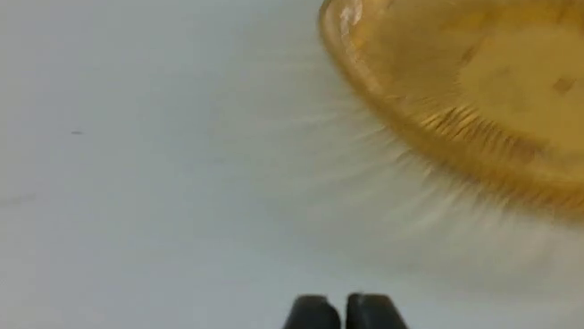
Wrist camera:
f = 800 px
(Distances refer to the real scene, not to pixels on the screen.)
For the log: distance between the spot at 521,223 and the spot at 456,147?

0.055 meters.

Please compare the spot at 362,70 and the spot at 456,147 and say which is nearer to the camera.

The spot at 456,147.

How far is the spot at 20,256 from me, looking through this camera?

0.315 meters.

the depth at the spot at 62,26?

0.448 meters.

